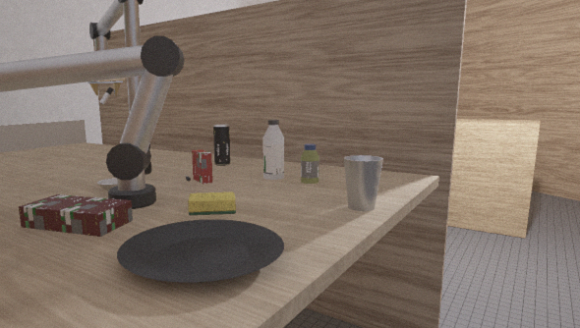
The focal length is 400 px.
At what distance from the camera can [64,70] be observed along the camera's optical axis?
755mm

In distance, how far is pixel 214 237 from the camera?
0.628 metres

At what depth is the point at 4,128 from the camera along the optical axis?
1.630 meters

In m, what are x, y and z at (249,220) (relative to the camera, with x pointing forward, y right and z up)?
(0.731, -0.077, -0.105)

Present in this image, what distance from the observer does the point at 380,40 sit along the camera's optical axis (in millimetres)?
1282

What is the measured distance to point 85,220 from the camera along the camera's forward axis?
2.068 feet

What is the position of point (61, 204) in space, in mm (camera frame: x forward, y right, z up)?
(674, -414, -74)

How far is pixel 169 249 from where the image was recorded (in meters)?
0.572

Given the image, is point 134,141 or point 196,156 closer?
point 134,141

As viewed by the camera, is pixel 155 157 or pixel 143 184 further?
pixel 155 157

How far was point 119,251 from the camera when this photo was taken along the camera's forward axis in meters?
0.523

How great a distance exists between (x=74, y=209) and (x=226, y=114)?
102.7 centimetres

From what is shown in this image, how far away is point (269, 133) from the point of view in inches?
42.25

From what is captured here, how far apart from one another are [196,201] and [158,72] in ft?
0.869

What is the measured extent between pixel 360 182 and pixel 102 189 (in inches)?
25.06

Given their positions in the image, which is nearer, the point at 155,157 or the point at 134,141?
the point at 134,141

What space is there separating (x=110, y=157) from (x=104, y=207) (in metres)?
0.148
